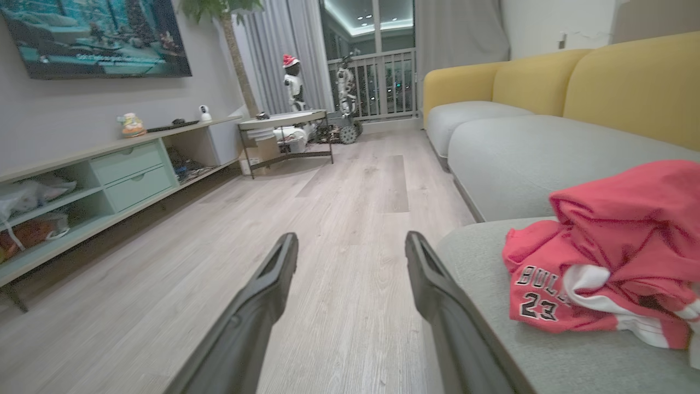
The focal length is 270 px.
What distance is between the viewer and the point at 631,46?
1095 millimetres

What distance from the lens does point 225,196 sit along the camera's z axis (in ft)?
6.787

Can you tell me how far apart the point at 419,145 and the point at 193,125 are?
2.018 meters

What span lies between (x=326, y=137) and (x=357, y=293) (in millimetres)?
2873

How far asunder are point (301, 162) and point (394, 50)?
212.1cm

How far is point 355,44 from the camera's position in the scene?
3.723 metres

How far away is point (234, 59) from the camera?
2.682 meters

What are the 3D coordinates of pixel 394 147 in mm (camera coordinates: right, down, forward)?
(462, -504, 2791)

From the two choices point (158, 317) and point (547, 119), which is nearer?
point (158, 317)

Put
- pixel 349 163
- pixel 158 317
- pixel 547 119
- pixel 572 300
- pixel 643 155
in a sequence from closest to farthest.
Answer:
1. pixel 572 300
2. pixel 643 155
3. pixel 158 317
4. pixel 547 119
5. pixel 349 163

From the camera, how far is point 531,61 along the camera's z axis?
188.5 centimetres

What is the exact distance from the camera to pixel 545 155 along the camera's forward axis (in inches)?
32.18

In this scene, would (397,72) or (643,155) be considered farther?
(397,72)

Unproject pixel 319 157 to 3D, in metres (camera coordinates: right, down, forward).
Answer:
(-0.307, -0.401, 2.812)

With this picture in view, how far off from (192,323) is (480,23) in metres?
3.797

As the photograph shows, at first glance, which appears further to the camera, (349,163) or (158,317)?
(349,163)

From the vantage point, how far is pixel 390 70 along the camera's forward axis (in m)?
3.709

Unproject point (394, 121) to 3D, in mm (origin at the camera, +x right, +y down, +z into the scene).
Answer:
(618, -1027, 3732)

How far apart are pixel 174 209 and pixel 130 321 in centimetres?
121.5

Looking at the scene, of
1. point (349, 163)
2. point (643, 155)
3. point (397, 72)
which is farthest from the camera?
point (397, 72)

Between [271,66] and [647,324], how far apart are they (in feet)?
12.780

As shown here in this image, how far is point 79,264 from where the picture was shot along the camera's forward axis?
53.76 inches

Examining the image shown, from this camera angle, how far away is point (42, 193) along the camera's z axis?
1247 millimetres
